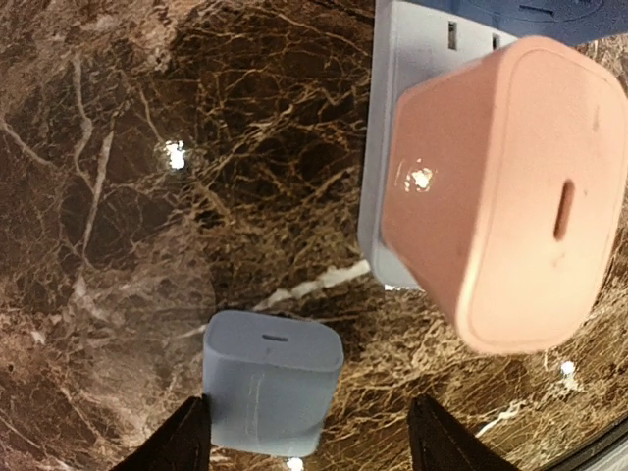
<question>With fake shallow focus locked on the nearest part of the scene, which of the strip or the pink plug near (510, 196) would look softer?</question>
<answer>the strip</answer>
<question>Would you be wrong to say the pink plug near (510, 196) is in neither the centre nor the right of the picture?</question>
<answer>yes</answer>
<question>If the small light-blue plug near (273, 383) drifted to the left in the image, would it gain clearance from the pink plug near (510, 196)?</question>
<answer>yes</answer>
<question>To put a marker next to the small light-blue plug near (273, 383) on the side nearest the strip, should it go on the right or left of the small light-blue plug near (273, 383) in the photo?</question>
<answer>right</answer>
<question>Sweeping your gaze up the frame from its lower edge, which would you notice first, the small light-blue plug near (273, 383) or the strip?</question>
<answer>the small light-blue plug</answer>
